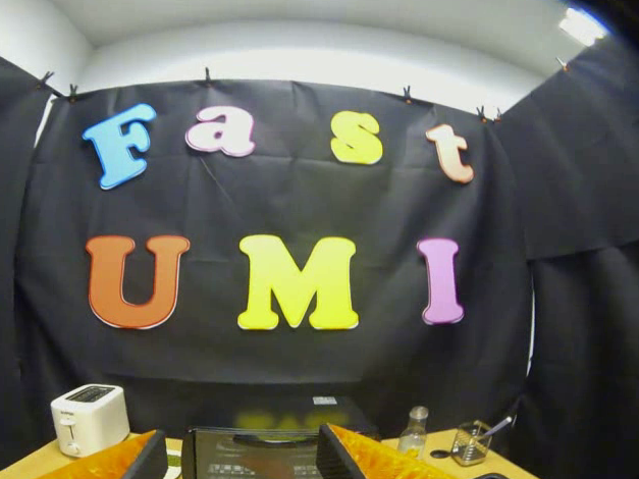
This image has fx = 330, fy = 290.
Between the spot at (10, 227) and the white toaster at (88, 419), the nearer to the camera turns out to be the white toaster at (88, 419).
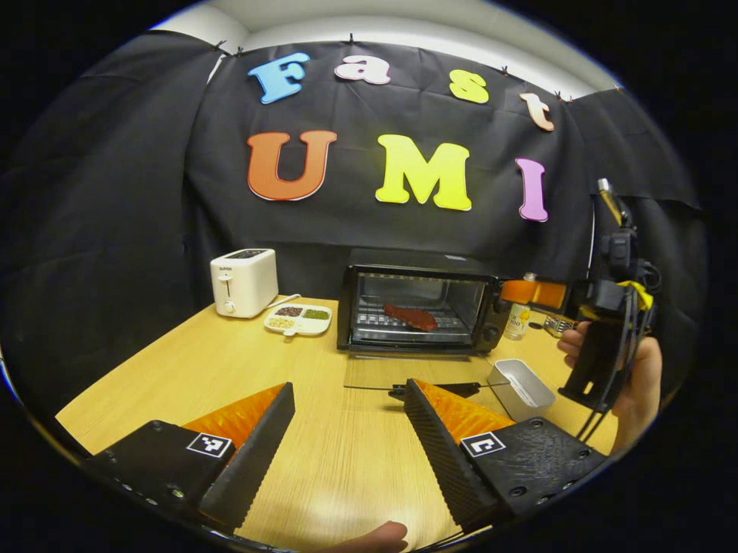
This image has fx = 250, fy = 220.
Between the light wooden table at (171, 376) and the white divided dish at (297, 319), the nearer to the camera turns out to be the light wooden table.
